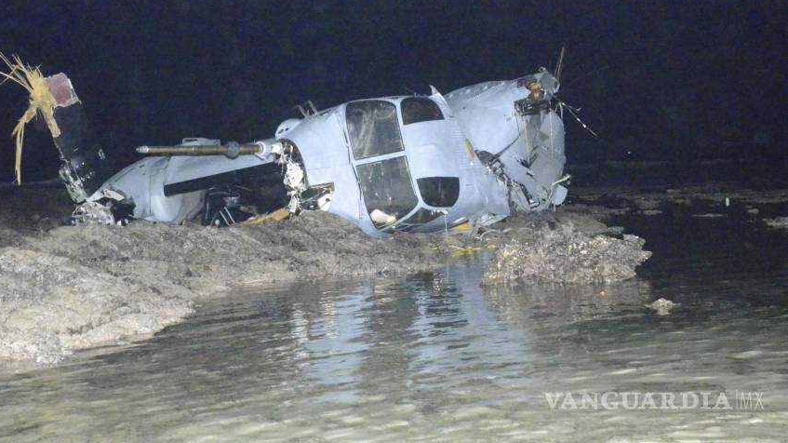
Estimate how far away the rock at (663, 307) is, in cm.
857.8
